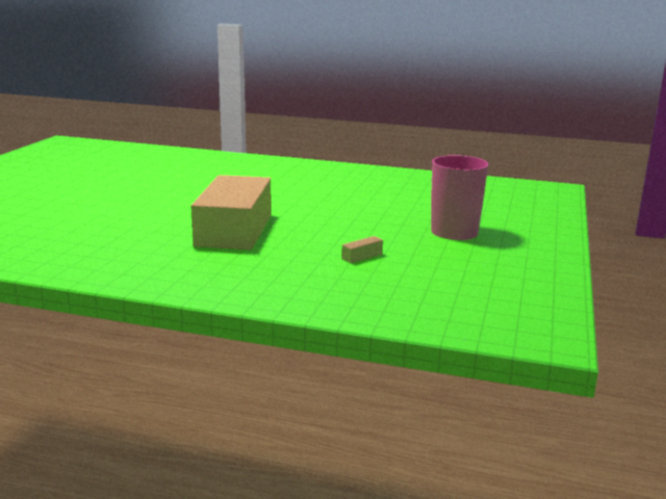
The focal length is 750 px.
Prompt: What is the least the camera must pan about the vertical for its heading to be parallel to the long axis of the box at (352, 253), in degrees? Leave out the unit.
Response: 51

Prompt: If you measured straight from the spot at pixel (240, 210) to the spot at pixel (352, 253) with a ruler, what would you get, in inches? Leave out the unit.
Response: 5.7

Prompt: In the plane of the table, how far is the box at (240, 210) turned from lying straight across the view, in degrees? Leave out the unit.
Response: 84

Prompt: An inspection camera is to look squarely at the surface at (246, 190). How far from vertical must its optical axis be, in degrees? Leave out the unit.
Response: 0

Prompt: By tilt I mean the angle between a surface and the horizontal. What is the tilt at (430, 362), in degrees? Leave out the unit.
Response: 90

